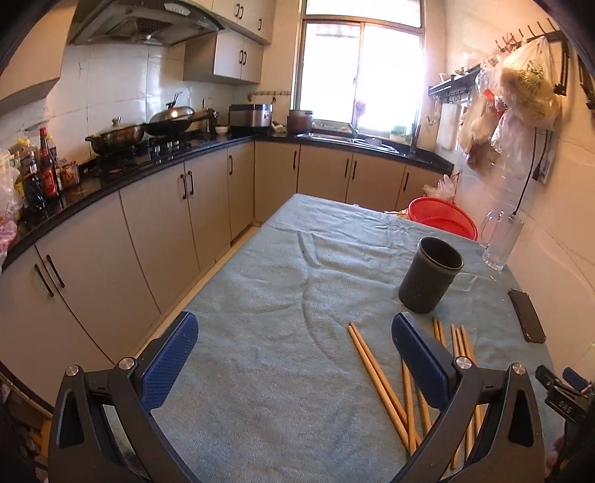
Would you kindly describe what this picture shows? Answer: It shows a kitchen with beige cabinets and dark counters, seen from behind a gripper held over a cloth-covered table with several items on it.
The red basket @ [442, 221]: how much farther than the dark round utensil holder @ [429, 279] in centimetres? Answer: Approx. 63.7 cm.
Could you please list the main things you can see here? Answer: There are chopsticks, a dark cup, a phone, a red basin, a clear glass mug, pans on a stove, bottles, cabinets and a window.
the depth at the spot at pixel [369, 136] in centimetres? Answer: Approx. 161.5 cm.
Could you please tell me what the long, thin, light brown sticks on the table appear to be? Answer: Wooden chopsticks
